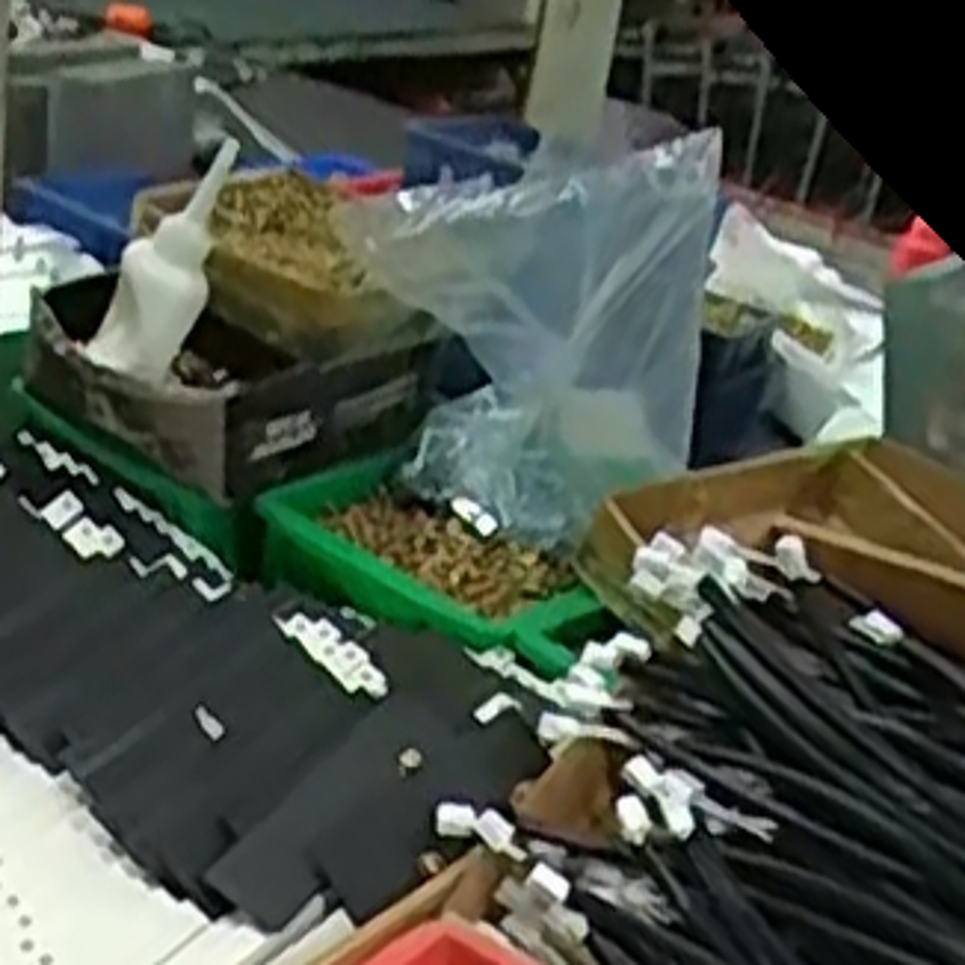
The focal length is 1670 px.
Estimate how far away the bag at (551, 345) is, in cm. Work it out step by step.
Edge pixels: (545, 139), (548, 550)
Real span ≈ 21.2 cm
Span in pixels = √((548 − 545)² + (550 − 139)²) = 411 px
Distance from the camera = focal length × real span ÷ span in pixels = 1670 × 21.2 ÷ 411 = 86.1 cm
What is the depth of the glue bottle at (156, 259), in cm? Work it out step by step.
Edge pixels: (227, 137), (129, 376)
Real span ≈ 14.0 cm
Span in pixels = √((227 − 129)² + (376 − 137)²) = 258 px
Distance from the camera = focal length × real span ÷ span in pixels = 1670 × 14.0 ÷ 258 = 90.6 cm
